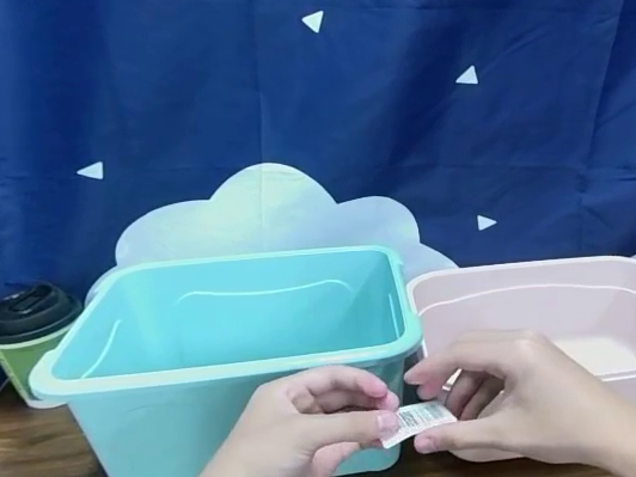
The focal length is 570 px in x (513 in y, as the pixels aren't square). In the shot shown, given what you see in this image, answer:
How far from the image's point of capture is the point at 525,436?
12.13 inches

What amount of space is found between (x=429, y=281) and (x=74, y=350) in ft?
1.048

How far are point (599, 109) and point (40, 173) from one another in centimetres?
60.9

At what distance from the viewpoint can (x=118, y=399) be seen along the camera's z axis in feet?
1.557

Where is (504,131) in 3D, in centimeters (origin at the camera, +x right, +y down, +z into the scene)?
(21.3, -13.8, 63.0)

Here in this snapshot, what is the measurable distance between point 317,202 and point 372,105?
0.136m

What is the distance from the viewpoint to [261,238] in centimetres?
67.7

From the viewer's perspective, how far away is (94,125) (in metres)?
0.648

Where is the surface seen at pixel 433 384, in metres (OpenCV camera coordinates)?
(0.078, 0.111, 0.384)

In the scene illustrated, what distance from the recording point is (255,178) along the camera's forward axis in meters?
0.658

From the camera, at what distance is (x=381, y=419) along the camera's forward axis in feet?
1.155

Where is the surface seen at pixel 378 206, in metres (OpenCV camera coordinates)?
(0.072, -0.044, 0.693)

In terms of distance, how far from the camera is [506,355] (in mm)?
323

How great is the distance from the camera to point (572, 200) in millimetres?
651

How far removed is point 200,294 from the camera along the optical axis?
652 millimetres
